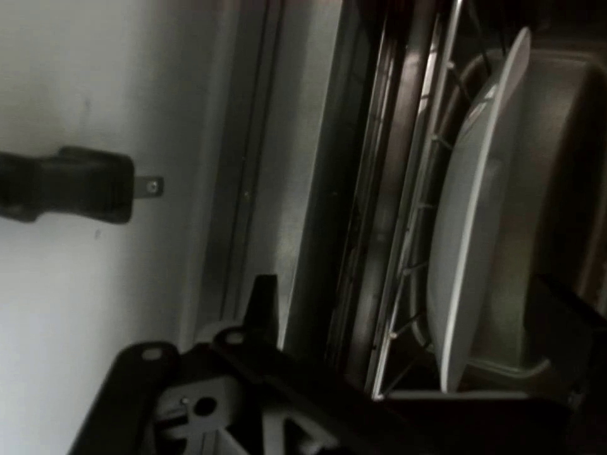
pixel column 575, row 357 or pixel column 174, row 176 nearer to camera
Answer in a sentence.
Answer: In this photo, of pixel column 575, row 357 and pixel column 174, row 176, the one closer to the camera is pixel column 575, row 357.
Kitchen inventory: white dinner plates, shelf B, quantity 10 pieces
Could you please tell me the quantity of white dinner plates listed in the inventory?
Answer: The inventory lists 10 pieces.
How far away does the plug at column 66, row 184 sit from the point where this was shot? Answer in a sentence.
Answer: The distance from the camera to the plug at column 66, row 184 is 108 millimeters.
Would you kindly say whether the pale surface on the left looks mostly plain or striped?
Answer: Plain
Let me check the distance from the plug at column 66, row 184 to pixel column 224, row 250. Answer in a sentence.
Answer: As the crow flies, the plug at column 66, row 184 to pixel column 224, row 250 is 88 millimeters.
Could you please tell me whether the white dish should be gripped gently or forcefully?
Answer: Gently
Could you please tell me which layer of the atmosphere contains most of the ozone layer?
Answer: The stratosphere
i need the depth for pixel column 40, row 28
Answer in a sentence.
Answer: Seen from the camera, pixel column 40, row 28 lies at a depth of 119 millimeters.
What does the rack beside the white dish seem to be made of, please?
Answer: The rack seems to be made of metal.
